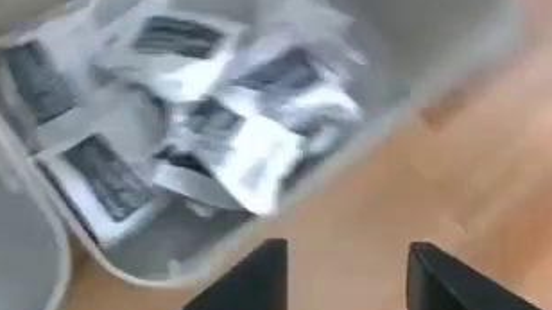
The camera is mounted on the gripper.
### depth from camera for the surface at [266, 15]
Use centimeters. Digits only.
27.9

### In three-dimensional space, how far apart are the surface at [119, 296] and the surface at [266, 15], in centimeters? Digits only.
14.4

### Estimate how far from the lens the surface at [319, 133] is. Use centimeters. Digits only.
26.1

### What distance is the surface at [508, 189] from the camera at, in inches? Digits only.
12.2

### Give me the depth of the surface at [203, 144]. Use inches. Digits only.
9.0

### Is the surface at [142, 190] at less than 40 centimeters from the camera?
yep

